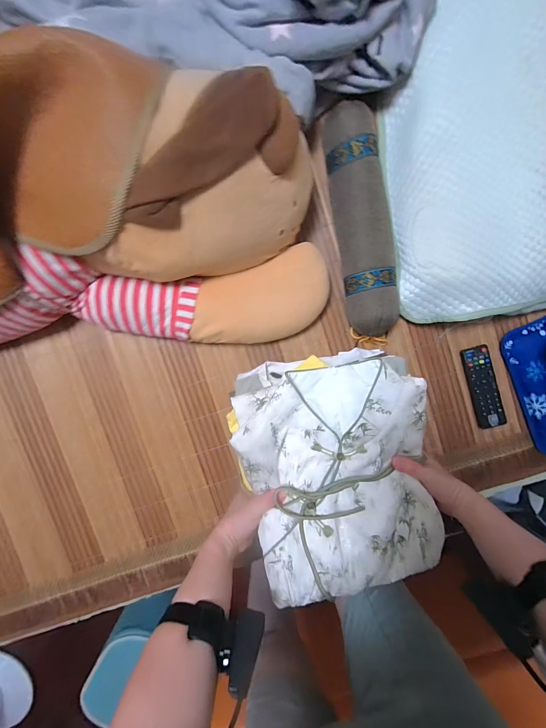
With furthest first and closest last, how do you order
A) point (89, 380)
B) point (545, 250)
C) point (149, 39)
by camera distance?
point (89, 380)
point (545, 250)
point (149, 39)

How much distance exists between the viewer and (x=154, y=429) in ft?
1.895

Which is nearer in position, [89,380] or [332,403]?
[332,403]

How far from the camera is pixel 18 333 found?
0.497 meters

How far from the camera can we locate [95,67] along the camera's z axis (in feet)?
1.114

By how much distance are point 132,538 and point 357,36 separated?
91.2cm

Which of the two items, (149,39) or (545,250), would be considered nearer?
(149,39)

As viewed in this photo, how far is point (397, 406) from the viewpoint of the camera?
1.291 ft

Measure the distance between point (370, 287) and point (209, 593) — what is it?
1.569ft

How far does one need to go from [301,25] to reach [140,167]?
0.307 meters

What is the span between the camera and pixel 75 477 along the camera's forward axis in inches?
22.64

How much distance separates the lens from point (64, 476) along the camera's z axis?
581 millimetres

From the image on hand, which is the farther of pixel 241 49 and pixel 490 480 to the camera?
pixel 490 480

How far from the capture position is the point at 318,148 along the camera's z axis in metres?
0.531

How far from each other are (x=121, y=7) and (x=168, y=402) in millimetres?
575

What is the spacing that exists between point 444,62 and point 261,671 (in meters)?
1.062

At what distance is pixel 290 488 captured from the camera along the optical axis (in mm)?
420

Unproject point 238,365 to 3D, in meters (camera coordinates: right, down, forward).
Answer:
(-0.064, 0.004, 0.569)

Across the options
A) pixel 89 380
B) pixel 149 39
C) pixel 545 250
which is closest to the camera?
pixel 149 39

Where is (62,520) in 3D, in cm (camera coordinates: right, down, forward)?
(-40.7, 30.3, 59.0)

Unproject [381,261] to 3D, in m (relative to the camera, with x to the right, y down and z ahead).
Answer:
(0.180, -0.171, 0.507)

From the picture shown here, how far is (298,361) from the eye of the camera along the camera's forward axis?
54.9 centimetres

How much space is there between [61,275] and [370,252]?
1.572 feet
